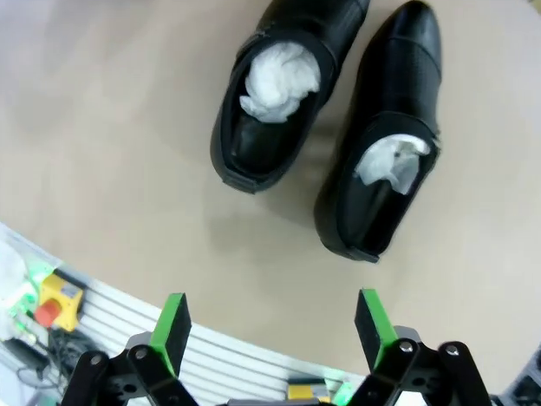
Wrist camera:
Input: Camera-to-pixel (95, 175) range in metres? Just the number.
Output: 0.313
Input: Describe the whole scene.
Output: Two black shoes with crumpled white stuffing inside lie next to each other on a plain tan surface. Two black gripper fingers with green inner faces reach in from the bottom of the view. At the lower left, a yellow box with a red button and some dark cables sit beyond the edge of the surface.
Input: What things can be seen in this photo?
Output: Black shoes, white stuffing, gripper fingers, a yellow box with a red button, cables
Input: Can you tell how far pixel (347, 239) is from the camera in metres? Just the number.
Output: 0.241
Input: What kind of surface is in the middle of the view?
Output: It is a smooth, plain tan surface with a curved edge.
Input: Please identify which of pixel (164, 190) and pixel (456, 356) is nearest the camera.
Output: pixel (456, 356)
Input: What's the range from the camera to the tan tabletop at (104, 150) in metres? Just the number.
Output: 0.308
